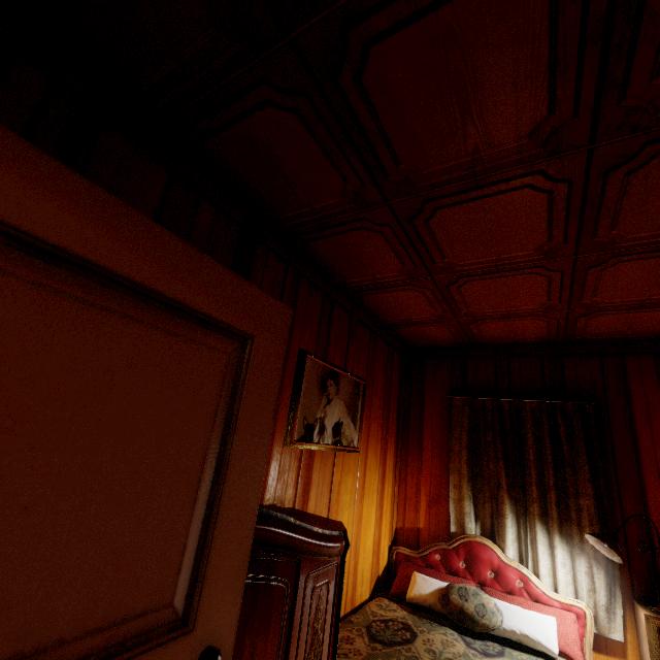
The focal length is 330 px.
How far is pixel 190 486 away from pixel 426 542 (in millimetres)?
3364

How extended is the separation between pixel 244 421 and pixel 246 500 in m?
0.21

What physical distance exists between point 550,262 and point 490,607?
8.24 feet

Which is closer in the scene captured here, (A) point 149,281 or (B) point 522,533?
(A) point 149,281

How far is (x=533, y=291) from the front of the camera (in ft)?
7.81

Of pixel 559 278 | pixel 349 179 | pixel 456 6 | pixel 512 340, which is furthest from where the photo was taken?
pixel 512 340

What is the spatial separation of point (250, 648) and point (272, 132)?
6.25 feet

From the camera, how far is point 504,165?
4.62 ft

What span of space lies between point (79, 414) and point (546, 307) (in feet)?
9.72

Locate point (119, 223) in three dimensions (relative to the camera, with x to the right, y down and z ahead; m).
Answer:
(-0.42, -0.21, 0.65)

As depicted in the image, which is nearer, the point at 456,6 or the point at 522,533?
the point at 456,6

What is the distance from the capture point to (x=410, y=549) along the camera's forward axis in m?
3.36

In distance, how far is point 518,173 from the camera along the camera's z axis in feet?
4.72

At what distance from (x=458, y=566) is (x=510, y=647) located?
2.15 ft

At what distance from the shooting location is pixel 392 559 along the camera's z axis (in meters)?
3.25

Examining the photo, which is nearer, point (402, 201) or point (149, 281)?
point (149, 281)

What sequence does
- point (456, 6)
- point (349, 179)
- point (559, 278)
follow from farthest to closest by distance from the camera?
point (559, 278), point (349, 179), point (456, 6)

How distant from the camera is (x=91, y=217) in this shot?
61 centimetres

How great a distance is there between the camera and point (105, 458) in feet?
2.00

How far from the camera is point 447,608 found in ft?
8.27

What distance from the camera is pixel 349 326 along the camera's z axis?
288cm

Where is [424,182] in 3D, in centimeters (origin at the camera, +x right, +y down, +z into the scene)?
(44, -70, 155)

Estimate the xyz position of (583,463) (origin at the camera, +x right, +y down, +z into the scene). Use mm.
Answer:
(2123, 1120, 2768)
